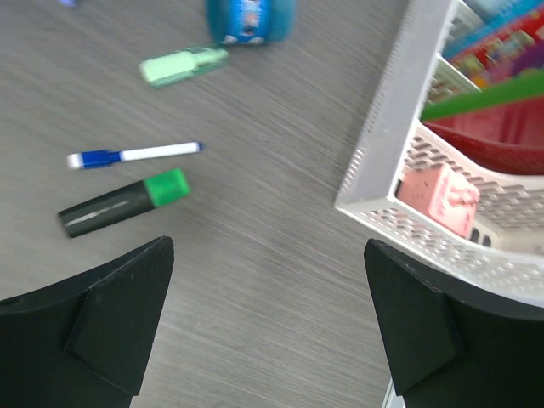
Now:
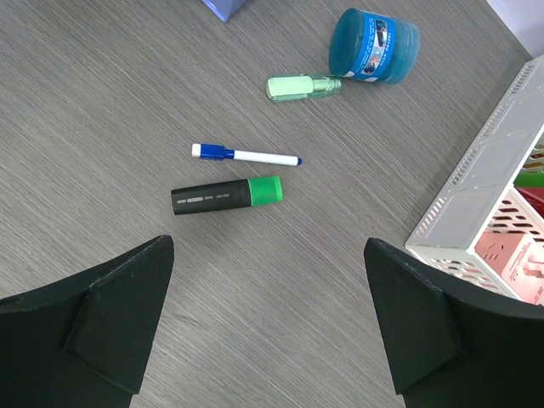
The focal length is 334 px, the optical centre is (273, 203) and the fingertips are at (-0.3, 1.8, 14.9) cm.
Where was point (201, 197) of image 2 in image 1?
[96, 212]
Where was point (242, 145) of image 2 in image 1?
[131, 144]
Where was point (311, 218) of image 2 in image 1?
[228, 202]
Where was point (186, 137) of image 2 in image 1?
[62, 148]
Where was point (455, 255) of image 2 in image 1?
[380, 205]
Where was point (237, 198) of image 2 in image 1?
[138, 203]
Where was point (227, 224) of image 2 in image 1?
[135, 233]
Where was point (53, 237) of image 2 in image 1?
out of view
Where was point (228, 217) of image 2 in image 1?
[134, 225]
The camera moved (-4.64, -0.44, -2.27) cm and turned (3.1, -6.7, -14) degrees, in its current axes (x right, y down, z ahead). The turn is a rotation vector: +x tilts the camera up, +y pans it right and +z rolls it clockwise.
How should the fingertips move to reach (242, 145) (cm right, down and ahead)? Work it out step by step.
Same point in image 1: (131, 144)
Lens distortion: small
With the camera's turn undone = (131, 144) rotated by (-3.1, 6.7, 14) degrees = (191, 138)
Parallax in x = 191 - 242 = -51 px
Pixels from centre = 191 - 273 = -82 px
Depth = (focal length · move right - pixels from centre · move ahead) / parallax = (334 · (-4.64) - (-82) · (-2.27)) / (-51) = (-1549.76 - 186.14) / (-51) = -1735.9 / (-51) = 34.0 cm
Right of the camera = (x - centre x) · depth / focal length = (242 - 273) · 34.0 / 334 = -3.2 cm
Down from the camera = (y - centre y) · depth / focal length = (145 - 203) · 34.0 / 334 = -5.9 cm
From the fingertips = (right, down, depth) - fingertips = (-3.2, -5.9, 34.0) - (-0.3, 1.8, 14.9) = (-2.9, -7.7, 19.1) cm
Would closing now pinch that exact spot? no
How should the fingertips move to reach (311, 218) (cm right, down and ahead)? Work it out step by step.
Same point in image 1: (228, 202)
Lens distortion: small
With the camera's turn undone = (228, 202) rotated by (-3.1, 6.7, 14) degrees = (266, 214)
Parallax in x = 266 - 311 = -45 px
Pixels from centre = 266 - 273 = -7 px
Depth = (focal length · move right - pixels from centre · move ahead) / parallax = (334 · (-4.64) - (-7) · (-2.27)) / (-45) = (-1549.76 - 15.89) / (-45) = -1565.65 / (-45) = 34.8 cm
Right of the camera = (x - centre x) · depth / focal length = (311 - 273) · 34.8 / 334 = 4.0 cm
Down from the camera = (y - centre y) · depth / focal length = (218 - 203) · 34.8 / 334 = 1.6 cm
From the fingertips = (right, down, depth) - fingertips = (4.0, 1.6, 34.8) - (-0.3, 1.8, 14.9) = (4.3, -0.2, 19.9) cm
Would closing now pinch that exact spot? no
